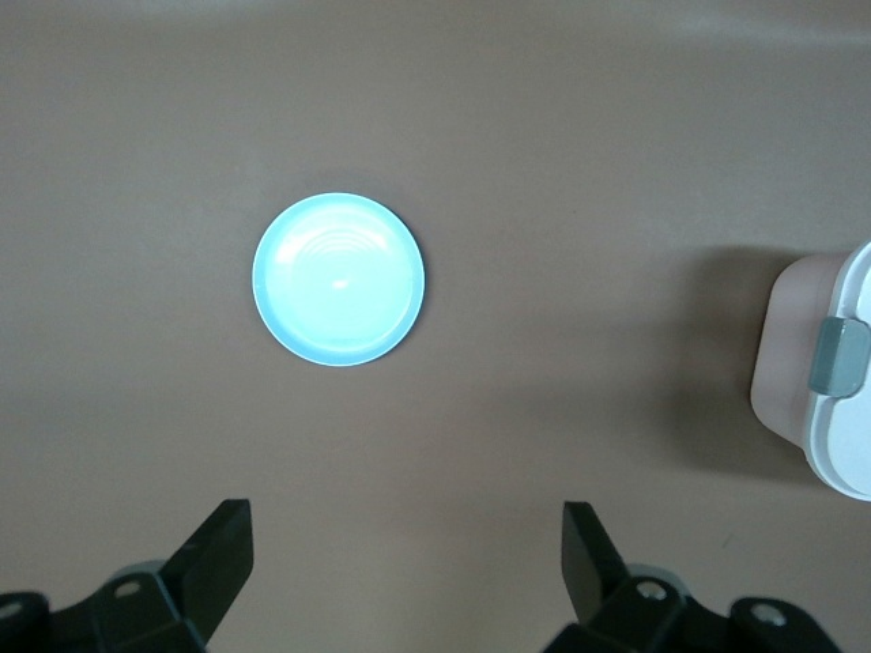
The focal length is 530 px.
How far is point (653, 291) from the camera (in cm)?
57.8
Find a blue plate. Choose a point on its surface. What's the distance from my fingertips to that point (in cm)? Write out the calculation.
Where the fingertips would meet: at (406, 531), depth: about 16.4 cm
Blue plate: at (339, 280), depth: about 57.5 cm
Forward = object depth - fingertip depth = 57.5 - 16.4 = 41.1 cm
Right of the fingertips: about -9.9 cm
Down from the fingertips: about -11.8 cm
Total distance = sqrt(forward^2 + right^2 + down^2) = sqrt(41.1^2 + (-9.9)^2 + (-11.8)^2) = 43.9 cm
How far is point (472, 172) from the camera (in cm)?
56.7
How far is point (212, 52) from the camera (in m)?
0.557
